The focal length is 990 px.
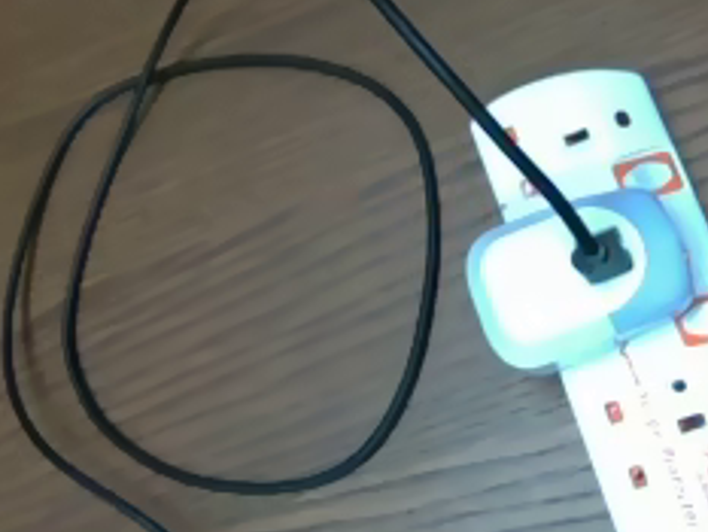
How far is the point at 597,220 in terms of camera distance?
322mm

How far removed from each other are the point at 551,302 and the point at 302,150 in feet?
0.50

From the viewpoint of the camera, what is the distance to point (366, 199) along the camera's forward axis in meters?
0.42

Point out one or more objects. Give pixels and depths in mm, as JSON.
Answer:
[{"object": "socket", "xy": [685, 469], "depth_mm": 326}, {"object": "plug", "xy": [572, 284], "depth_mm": 320}]

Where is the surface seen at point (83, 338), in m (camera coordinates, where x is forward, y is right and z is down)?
(0.451, -0.126, 0.034)

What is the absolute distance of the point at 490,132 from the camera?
34.9cm

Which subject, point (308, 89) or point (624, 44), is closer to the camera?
point (624, 44)

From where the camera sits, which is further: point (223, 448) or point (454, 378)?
point (223, 448)

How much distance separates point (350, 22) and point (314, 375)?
157 mm

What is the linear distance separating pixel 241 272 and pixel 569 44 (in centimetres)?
16.6

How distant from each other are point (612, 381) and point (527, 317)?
0.139 feet

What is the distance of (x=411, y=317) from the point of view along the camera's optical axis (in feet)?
1.31

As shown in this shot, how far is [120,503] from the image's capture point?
0.42 metres

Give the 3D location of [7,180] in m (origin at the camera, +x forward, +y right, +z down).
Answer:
(0.488, -0.175, -0.043)

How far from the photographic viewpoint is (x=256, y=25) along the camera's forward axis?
1.498ft

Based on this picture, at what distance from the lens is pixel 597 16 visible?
15.73 inches

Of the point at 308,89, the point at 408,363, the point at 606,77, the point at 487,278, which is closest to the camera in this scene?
the point at 487,278

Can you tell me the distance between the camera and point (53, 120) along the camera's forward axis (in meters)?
0.49
